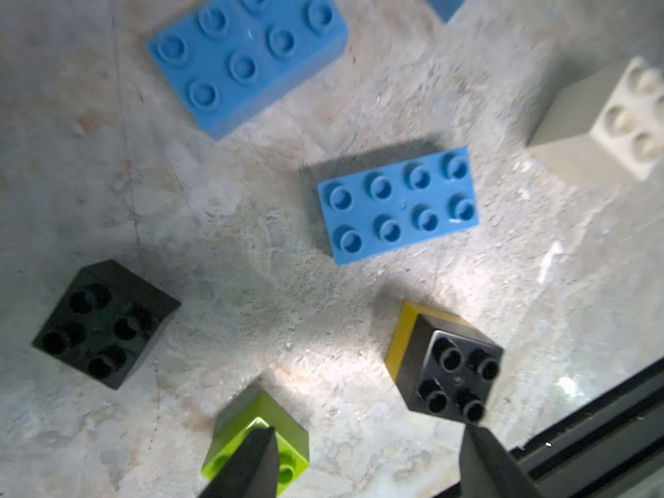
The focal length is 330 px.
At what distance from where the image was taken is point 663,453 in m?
0.179

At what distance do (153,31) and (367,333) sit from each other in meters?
0.145

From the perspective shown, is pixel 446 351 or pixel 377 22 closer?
pixel 446 351

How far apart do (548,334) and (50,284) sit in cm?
22.9

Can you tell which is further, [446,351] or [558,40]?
[558,40]

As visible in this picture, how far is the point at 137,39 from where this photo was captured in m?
0.137

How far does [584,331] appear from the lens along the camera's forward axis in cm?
16.8

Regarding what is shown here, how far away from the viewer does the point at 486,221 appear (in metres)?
0.156

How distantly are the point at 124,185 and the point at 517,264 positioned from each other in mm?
179

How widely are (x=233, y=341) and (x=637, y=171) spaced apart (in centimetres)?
18.0

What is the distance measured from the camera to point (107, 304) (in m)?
0.129

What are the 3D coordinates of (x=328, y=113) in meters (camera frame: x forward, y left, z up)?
(0.145, 0.001, 0.054)

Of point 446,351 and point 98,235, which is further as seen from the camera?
point 98,235

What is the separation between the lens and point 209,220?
14.7cm

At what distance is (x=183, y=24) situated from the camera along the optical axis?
0.120 meters

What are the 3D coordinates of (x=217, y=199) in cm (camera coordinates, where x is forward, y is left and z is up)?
(14.6, 4.7, 1.9)

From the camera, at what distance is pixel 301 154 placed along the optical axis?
14.6 centimetres

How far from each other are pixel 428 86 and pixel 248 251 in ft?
0.344

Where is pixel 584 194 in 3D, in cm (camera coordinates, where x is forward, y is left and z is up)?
(15.8, -13.0, 2.6)

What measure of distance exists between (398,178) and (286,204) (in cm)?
5.0

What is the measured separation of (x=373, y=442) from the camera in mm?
165
